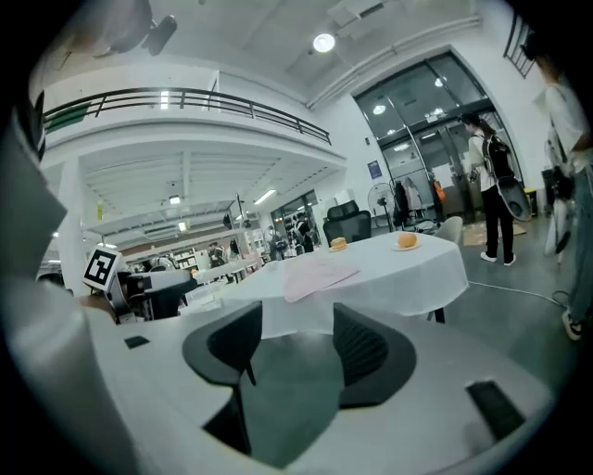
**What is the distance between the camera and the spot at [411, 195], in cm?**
270.2 centimetres

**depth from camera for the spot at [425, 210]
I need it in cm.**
269.1 centimetres

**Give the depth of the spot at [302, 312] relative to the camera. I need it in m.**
0.498 metres

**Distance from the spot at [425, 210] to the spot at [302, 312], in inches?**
154.9 inches

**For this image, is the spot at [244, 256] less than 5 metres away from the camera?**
yep

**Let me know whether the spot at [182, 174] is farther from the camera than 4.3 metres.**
nope

